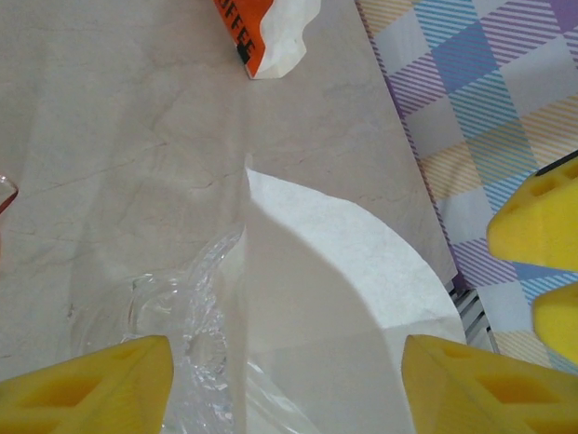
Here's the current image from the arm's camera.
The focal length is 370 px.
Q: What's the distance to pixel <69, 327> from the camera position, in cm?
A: The camera is 24 centimeters from pixel <69, 327>.
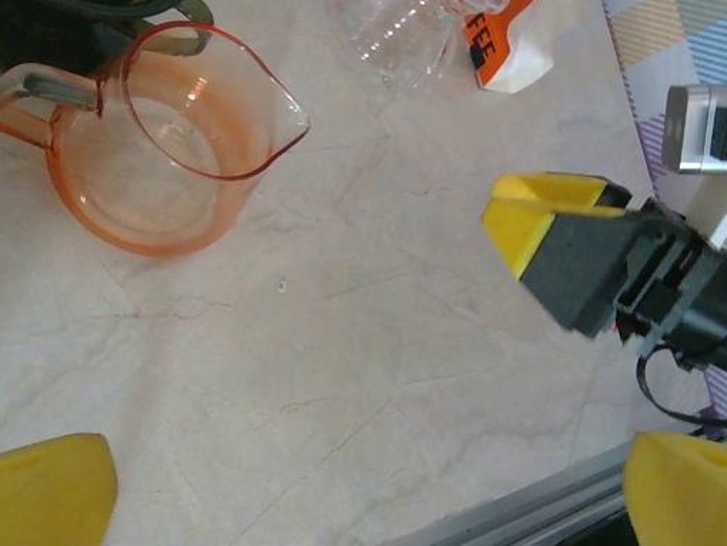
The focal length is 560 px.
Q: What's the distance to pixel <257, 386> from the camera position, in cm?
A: The camera is 32 centimeters from pixel <257, 386>.
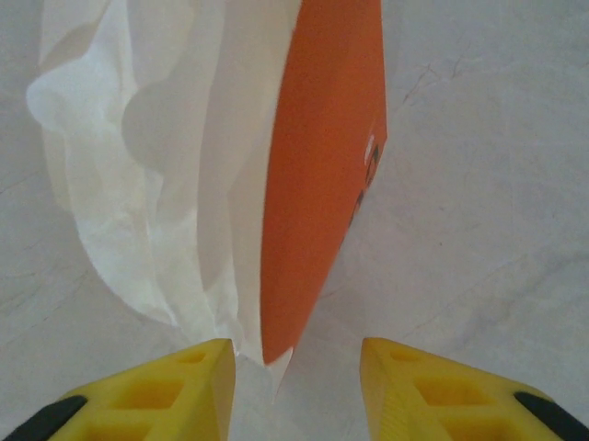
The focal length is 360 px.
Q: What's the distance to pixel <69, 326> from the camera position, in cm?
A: The camera is 18 centimeters from pixel <69, 326>.
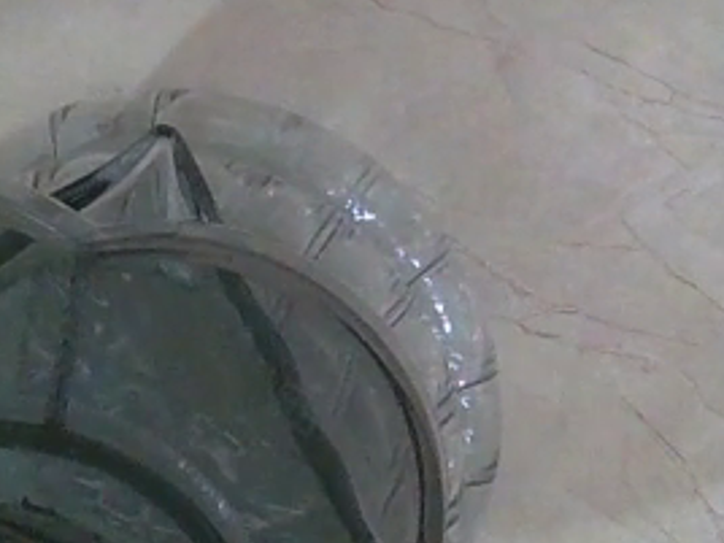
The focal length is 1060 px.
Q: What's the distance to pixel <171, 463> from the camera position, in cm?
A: The camera is 10 centimeters from pixel <171, 463>.
